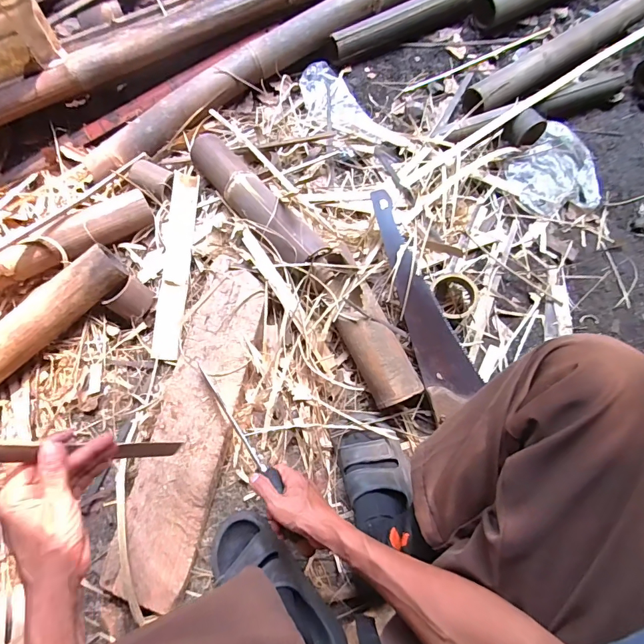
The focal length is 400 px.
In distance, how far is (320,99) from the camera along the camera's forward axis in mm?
894

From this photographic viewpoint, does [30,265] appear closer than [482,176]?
Yes

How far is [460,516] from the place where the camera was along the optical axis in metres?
0.441

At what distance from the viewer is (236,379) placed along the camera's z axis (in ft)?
2.201

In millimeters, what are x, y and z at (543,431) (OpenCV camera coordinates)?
(194, 96, 347)

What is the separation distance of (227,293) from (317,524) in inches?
16.21

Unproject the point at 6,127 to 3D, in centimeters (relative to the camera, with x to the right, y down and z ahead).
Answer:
(-67.3, -41.4, 84.5)

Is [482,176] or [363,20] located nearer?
[482,176]

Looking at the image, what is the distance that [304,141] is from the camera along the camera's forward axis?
0.842 m

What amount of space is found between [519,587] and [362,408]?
373 millimetres

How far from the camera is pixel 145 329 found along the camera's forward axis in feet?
2.401

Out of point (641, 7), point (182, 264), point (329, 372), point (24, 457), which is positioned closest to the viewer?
point (24, 457)

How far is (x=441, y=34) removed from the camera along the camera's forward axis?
955mm

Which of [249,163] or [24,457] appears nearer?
[24,457]

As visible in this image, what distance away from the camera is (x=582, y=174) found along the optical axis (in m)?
0.823

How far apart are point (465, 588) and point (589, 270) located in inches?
25.36

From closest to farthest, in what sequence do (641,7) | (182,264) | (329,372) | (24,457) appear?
(24,457)
(329,372)
(182,264)
(641,7)

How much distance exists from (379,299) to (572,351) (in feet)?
1.328

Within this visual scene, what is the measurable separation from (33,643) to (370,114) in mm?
977

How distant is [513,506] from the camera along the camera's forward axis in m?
0.355

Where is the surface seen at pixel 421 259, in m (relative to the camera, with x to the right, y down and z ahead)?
(0.172, -0.107, 0.679)

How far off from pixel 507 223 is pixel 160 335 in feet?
2.309

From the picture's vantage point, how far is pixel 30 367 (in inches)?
28.97
